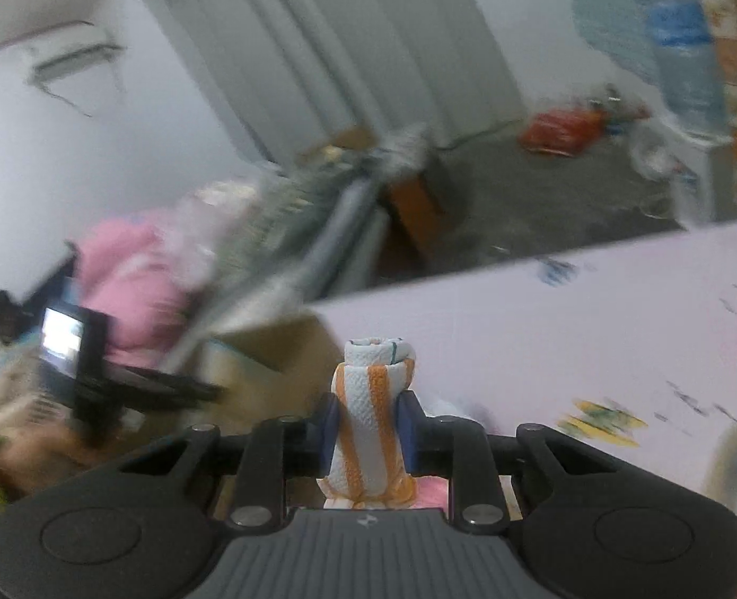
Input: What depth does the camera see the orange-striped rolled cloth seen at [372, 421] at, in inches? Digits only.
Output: 4.9
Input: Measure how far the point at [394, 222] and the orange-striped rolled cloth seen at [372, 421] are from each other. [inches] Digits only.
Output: 50.7
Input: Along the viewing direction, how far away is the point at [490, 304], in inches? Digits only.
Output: 16.6
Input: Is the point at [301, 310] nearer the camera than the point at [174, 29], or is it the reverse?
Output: point at [301, 310]
